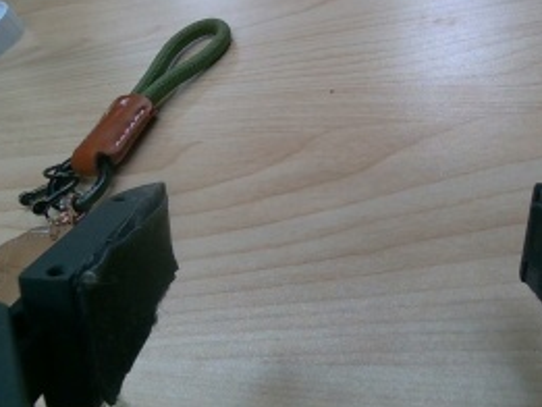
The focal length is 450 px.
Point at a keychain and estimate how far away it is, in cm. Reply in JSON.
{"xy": [63, 200], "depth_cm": 16.8}
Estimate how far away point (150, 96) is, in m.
0.20
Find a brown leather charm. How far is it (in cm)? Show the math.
Position in the image: (123, 123)
Opposite edges: (83, 174), (144, 96)
Size in the image = sqrt((144 - 83)^2 + (174 - 96)^2) = 99 px
Real size: about 4.1 cm
Depth = focal length * real size / size in the image = 450 * 4.1 / 99 = 18.6 cm
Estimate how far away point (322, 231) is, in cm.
14.1
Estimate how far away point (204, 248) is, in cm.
14.8
